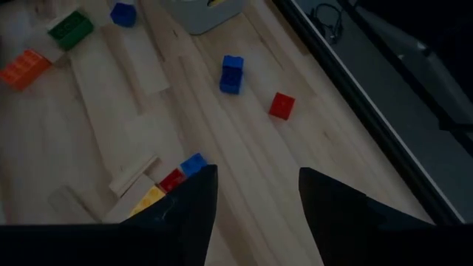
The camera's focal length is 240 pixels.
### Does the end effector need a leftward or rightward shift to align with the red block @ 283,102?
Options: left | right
right

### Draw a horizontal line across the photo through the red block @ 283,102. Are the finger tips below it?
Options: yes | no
yes

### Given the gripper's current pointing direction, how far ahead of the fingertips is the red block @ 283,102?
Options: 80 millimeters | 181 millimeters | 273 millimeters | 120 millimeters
273 millimeters

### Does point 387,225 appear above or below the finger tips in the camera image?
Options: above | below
below

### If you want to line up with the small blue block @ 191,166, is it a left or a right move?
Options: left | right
left

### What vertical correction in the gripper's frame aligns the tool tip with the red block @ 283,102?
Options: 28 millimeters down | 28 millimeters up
28 millimeters down

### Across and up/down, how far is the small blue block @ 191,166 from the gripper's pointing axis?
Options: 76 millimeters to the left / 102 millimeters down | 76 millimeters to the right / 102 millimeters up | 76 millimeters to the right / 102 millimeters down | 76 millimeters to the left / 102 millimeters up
76 millimeters to the left / 102 millimeters down

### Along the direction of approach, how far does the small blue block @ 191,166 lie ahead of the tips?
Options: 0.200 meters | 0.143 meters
0.200 meters

